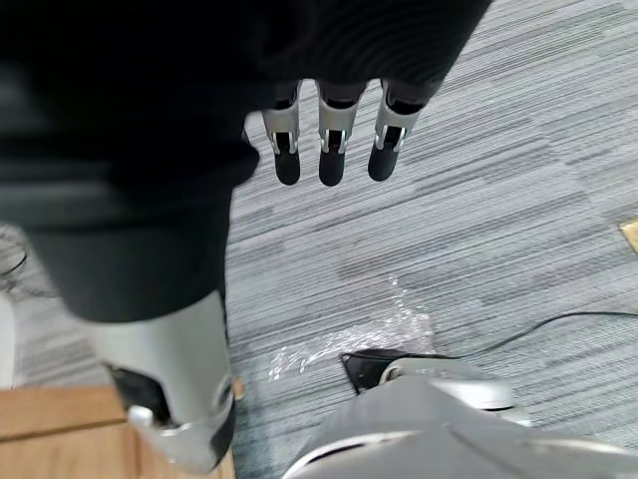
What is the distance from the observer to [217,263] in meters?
0.081

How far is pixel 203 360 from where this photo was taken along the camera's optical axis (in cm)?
8.7

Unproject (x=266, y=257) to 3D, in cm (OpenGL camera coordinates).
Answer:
(-10.7, -1.6, -72.8)

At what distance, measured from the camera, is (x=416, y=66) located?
0.069m

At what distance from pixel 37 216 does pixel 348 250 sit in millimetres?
656

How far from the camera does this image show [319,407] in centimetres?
61.2

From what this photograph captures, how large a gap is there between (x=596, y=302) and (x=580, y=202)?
0.212m

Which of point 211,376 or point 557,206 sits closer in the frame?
point 211,376

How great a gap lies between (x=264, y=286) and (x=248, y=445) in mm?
328

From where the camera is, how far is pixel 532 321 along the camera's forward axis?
0.586 metres

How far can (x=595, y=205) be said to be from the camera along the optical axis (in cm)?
62.3

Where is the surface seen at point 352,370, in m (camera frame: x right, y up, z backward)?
(0.082, -0.236, -0.595)

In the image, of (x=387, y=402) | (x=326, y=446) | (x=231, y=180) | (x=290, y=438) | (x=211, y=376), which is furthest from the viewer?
(x=290, y=438)

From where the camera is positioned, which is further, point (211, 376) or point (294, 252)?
point (294, 252)

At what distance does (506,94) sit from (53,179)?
0.942m

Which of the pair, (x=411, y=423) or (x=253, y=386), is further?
(x=253, y=386)

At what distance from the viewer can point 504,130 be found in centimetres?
71.2

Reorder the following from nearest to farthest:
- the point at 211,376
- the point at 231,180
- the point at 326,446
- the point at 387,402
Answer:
the point at 231,180, the point at 211,376, the point at 326,446, the point at 387,402

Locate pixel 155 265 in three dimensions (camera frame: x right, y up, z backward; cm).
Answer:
(-3.6, -0.3, -6.9)

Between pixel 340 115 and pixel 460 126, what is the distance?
28.46 inches

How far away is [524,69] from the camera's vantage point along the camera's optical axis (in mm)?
748

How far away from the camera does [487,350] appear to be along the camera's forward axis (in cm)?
58.4
